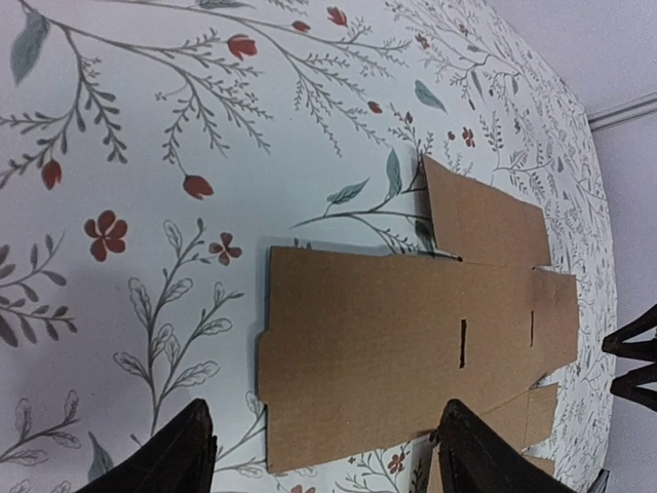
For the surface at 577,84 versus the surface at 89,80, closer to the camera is the surface at 89,80.
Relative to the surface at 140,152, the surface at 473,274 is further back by 91 millimetres.
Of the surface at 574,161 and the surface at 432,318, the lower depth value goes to the surface at 432,318.
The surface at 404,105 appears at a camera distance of 202 millimetres.
